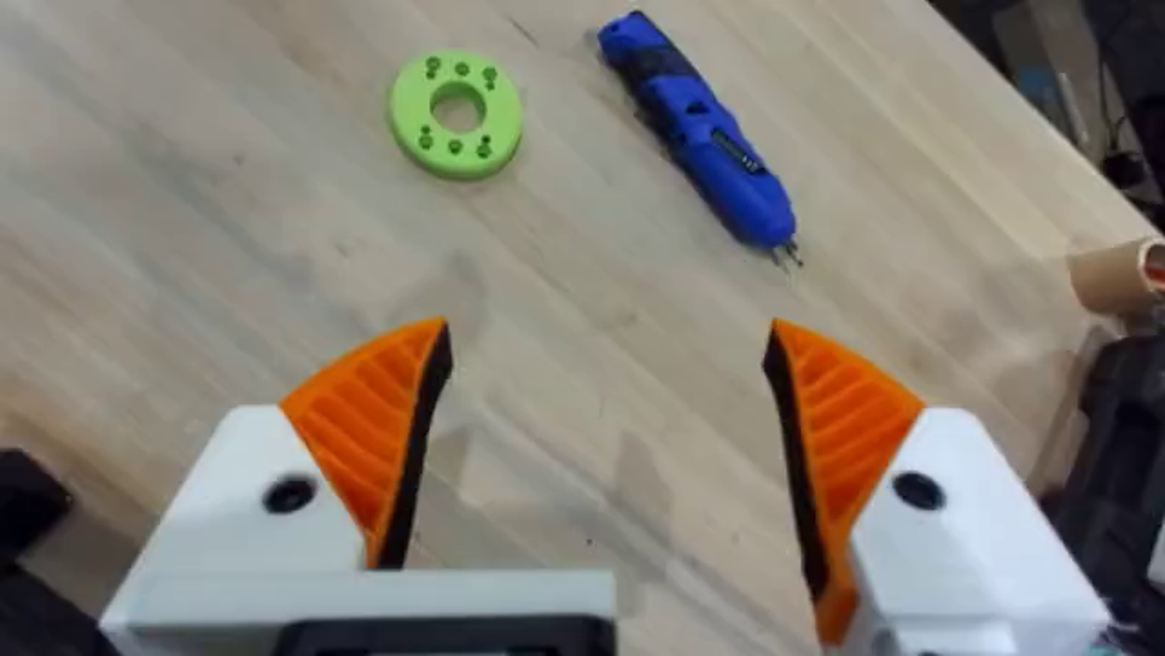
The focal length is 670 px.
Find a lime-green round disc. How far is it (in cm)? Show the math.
Position in the image: (466, 155)
Edge pixels: (386, 114), (521, 114)
Apparent size = 521 - 386 = 135 px
True size ≈ 9.0 cm
Distance from the camera = focal length × true size / apparent size = 670 × 9.0 / 135 = 44.7 cm
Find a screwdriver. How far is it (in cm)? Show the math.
Position in the image: (688, 119)
Edge pixels: (679, 163), (735, 120)
Apparent size = √((735 - 679)² + (163 - 120)²) = 71 px
True size ≈ 5.0 cm
Distance from the camera = focal length × true size / apparent size = 670 × 5.0 / 71 = 47.2 cm
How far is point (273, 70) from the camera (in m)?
0.445
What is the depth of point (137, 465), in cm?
38.3
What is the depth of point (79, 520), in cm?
37.1
